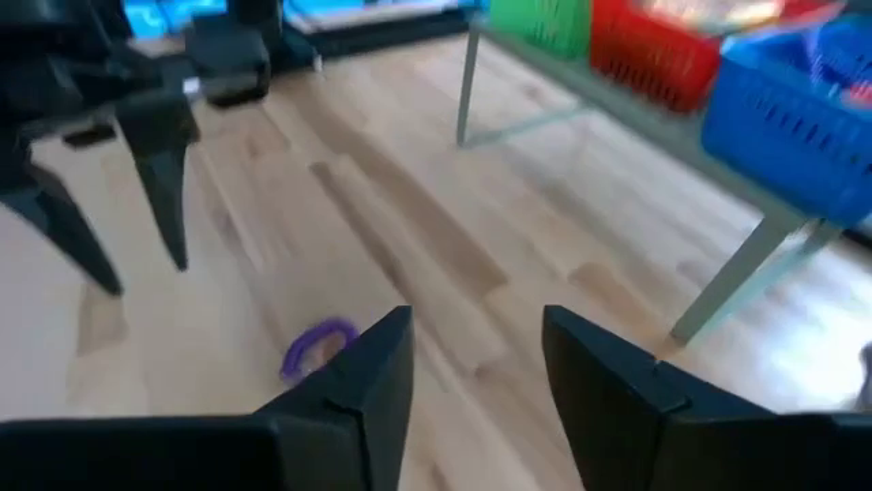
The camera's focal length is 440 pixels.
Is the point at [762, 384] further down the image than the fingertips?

yes

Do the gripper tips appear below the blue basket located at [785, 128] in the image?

yes

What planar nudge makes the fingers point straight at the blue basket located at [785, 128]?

0.163 meters to the right, then 0.033 meters up

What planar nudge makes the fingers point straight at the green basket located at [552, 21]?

0.073 meters to the right, then 0.099 meters up

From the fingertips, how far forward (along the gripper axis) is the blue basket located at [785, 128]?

about 0.133 meters

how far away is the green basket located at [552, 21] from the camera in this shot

about 0.344 meters

